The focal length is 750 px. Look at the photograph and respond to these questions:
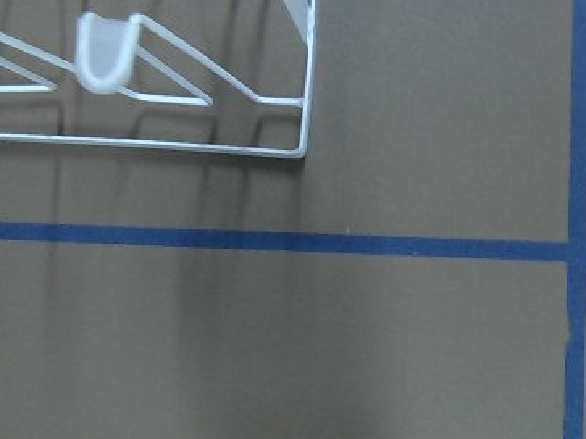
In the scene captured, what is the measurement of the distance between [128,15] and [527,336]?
0.893 feet

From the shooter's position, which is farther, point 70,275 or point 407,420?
point 70,275

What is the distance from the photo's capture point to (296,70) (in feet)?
1.304

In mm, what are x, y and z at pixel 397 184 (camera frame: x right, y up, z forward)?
(55, 18, 386)

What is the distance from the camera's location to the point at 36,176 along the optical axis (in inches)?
16.35

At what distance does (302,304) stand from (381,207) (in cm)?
6.5

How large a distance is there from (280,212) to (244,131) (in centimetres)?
4.7

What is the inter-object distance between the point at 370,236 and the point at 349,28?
11.1 cm

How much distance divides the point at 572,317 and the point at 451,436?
8.6 centimetres

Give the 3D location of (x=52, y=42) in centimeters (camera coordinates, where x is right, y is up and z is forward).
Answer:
(-13.2, 9.8, 41.8)

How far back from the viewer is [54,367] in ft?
1.341

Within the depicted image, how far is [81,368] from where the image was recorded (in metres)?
0.406

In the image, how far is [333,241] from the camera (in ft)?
1.277

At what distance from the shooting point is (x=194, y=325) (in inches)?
15.67

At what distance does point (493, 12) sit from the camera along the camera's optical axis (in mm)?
383

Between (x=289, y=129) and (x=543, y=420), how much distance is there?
0.197 m

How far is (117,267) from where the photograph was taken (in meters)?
0.406

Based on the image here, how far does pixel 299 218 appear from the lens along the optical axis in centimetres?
39.3

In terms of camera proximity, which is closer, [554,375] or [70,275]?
[554,375]

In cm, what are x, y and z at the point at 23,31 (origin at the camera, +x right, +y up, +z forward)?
(-14.9, 10.4, 42.0)
